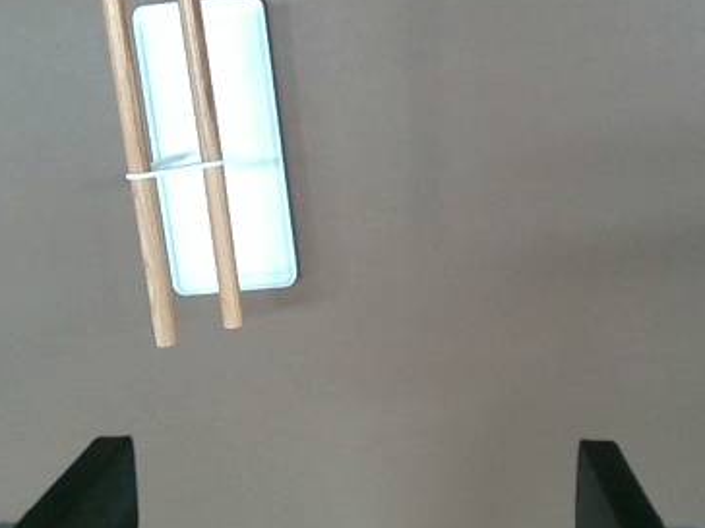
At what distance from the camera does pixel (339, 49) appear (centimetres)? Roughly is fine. About 60 centimeters.
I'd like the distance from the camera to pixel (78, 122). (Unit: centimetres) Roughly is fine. About 64 centimeters.
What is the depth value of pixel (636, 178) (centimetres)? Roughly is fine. About 60 centimeters.
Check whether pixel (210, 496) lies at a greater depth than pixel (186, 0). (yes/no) Yes.
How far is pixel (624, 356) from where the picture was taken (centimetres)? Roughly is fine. About 64 centimeters.
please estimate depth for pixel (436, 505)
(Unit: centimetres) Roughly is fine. About 69 centimeters.
